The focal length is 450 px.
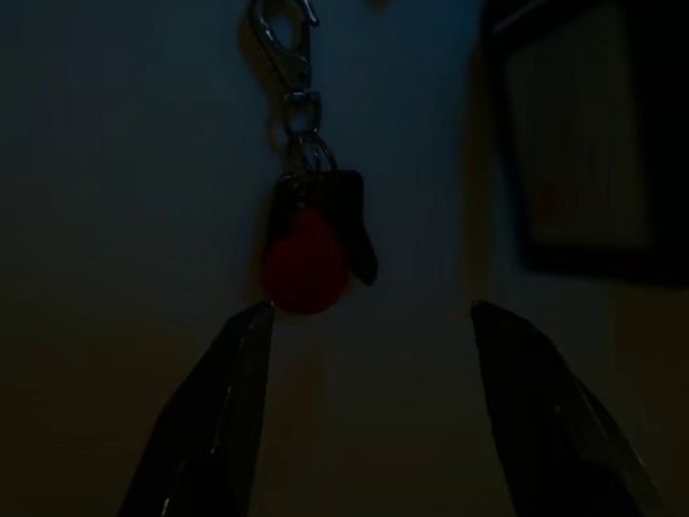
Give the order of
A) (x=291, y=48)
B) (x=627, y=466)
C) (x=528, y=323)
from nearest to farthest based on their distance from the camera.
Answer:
(x=627, y=466), (x=528, y=323), (x=291, y=48)

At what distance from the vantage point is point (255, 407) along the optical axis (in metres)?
0.09

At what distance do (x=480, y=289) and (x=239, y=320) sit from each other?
10.9cm

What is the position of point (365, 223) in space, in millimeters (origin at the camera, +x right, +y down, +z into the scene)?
(8, -13, 164)

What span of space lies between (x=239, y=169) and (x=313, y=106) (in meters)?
0.03

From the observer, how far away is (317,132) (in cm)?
15.4

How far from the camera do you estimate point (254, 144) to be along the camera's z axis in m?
0.15

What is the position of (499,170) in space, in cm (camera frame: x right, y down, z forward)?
(5.9, -3.3, 17.1)

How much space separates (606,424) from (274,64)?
13.2 cm

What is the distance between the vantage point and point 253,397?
0.09 m

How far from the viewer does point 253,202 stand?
0.516ft

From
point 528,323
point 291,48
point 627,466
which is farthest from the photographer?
point 291,48

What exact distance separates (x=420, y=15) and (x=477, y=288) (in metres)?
0.10

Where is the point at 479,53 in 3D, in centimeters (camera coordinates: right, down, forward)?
(4.8, -7.3, 16.0)

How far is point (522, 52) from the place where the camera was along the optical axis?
146mm

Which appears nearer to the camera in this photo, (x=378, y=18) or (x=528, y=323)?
(x=528, y=323)

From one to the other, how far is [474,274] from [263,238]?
81 mm

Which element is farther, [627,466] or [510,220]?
[510,220]

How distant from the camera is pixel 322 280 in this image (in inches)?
6.05

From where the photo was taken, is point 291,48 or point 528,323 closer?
point 528,323

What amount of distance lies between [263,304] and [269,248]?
53 mm

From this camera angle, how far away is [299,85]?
149mm

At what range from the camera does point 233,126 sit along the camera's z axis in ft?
0.49
